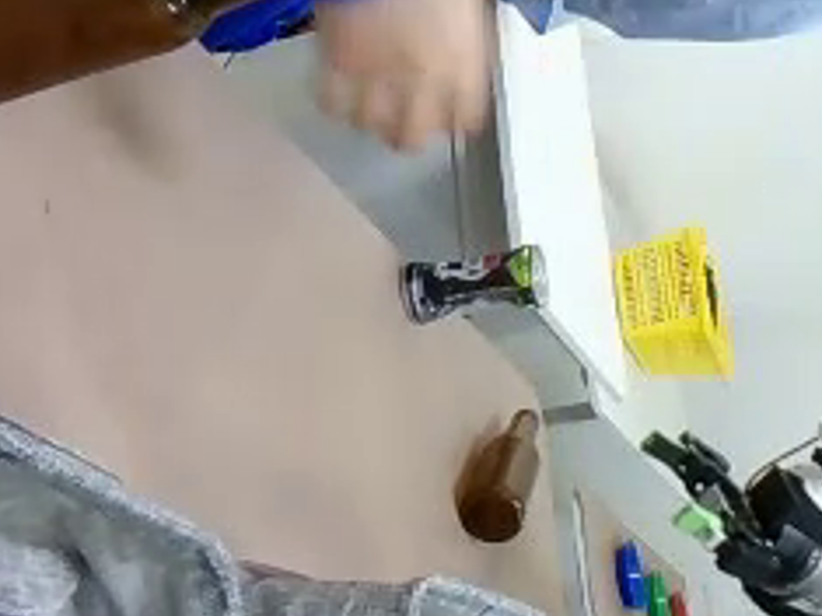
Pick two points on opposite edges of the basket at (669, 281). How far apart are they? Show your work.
True span ≈ 28.2 cm
Edge pixels: (656, 238), (684, 376)
Span in the image = √((684 − 656)² + (376 − 238)²) = 141 px
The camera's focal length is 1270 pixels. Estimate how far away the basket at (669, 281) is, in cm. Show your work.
Distance from the camera = focal length × true span / span in the image = 1270 × 28.2 / 141 = 254.0 cm
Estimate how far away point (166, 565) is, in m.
0.47
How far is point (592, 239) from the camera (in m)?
1.88
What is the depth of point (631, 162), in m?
3.08
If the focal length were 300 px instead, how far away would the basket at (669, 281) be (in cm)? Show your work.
Distance from the camera = focal length × true span / span in the image = 300 × 28.2 / 141 = 60.0 cm
